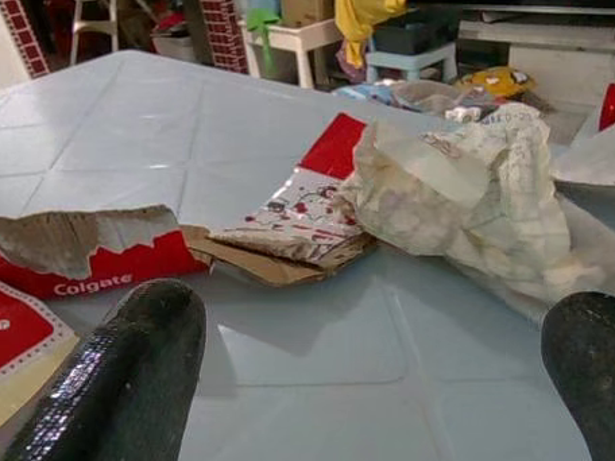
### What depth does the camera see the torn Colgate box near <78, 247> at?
27.6 centimeters.

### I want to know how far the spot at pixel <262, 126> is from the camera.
47.8 centimeters.

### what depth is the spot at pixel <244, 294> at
27.4 centimeters.

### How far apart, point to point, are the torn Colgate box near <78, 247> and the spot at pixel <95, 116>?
32.6 centimeters.

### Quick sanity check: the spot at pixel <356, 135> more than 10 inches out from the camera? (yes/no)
Yes.

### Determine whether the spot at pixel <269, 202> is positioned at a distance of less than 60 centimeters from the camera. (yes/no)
Yes.

